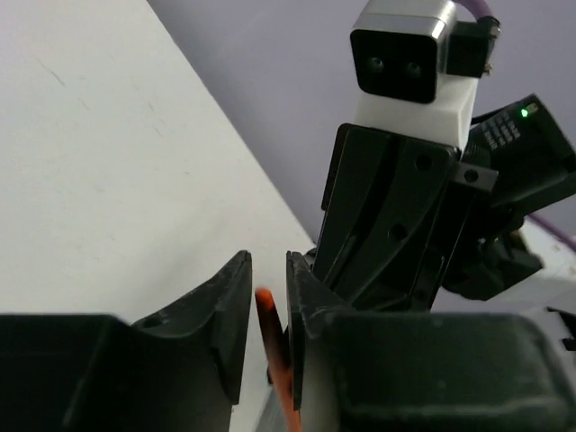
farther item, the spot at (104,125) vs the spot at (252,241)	The spot at (252,241).
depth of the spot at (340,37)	60 centimeters.
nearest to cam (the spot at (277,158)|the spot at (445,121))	The spot at (445,121).
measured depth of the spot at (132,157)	45 centimeters.
